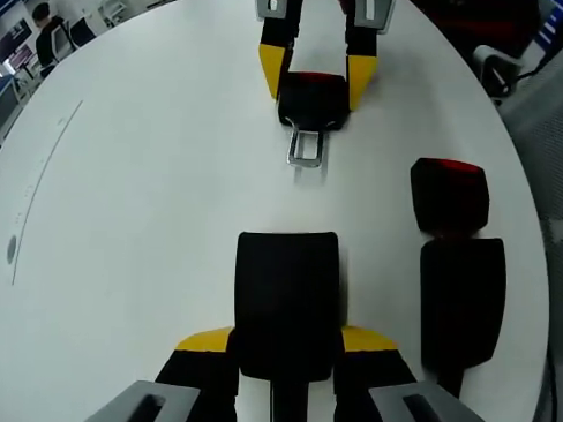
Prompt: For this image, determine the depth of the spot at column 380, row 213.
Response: 15.2 cm

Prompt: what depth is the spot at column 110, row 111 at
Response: 23.5 cm

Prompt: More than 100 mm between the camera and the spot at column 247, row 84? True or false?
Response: true

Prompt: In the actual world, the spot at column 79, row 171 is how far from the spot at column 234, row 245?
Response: 21.4 cm

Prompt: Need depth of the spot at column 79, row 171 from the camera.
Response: 20.3 cm

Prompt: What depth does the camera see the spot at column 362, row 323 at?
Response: 12.9 cm

